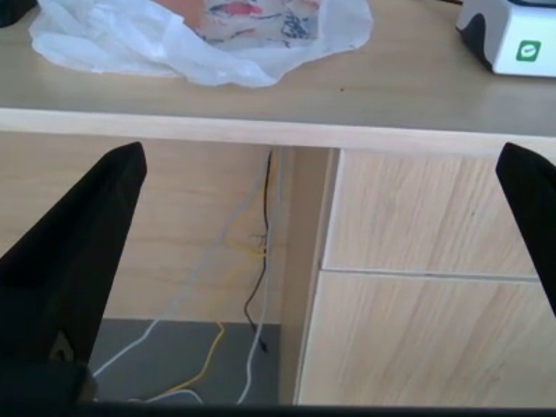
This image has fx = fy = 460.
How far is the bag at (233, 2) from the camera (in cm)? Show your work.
Real size: about 30.1 cm
Endpoints: (39, 2), (366, 2)
Size in pixels = 366 - 39 = 327 px
Depth = focal length * real size / size in pixels = 460 * 30.1 / 327 = 42.3 cm
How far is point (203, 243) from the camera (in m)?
1.075
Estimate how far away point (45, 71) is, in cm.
36.3
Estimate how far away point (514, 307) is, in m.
0.449
